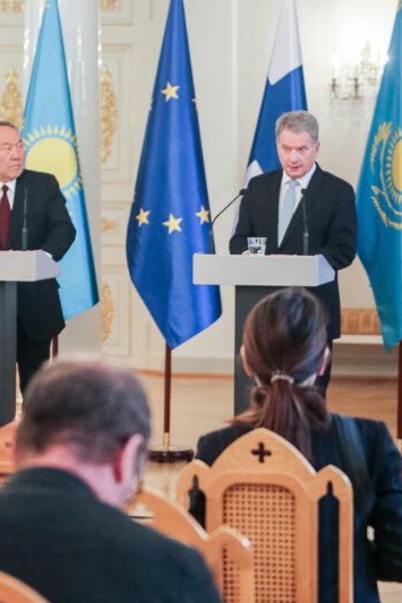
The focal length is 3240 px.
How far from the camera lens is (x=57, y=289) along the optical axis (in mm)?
14225

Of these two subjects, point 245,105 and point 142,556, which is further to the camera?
point 245,105

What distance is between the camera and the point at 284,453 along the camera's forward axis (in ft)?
19.3

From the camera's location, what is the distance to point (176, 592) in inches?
152

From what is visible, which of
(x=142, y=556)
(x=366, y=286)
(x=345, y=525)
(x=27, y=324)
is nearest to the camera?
(x=142, y=556)

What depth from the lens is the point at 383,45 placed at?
25810 millimetres

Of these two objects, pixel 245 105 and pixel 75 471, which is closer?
pixel 75 471

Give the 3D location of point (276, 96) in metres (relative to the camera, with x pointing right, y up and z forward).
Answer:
(0.41, 1.10, 17.49)

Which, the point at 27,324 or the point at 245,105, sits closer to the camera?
the point at 27,324

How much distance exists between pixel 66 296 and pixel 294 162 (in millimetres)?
3422

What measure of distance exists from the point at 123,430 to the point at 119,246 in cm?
2298

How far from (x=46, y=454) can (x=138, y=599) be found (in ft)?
1.25

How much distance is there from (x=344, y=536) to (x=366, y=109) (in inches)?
800

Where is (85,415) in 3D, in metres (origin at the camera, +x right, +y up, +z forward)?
(-0.15, -0.15, 4.16)

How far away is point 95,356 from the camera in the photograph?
14.7 feet

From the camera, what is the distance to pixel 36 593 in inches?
147

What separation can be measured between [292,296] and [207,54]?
1976cm

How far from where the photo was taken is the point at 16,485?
13.5 feet

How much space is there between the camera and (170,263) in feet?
57.4

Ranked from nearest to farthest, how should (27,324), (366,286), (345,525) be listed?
(345,525) → (27,324) → (366,286)

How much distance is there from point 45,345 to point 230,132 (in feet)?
38.6

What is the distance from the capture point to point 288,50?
1754 centimetres

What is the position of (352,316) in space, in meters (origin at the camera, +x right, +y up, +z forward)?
(1.21, -0.12, 25.96)
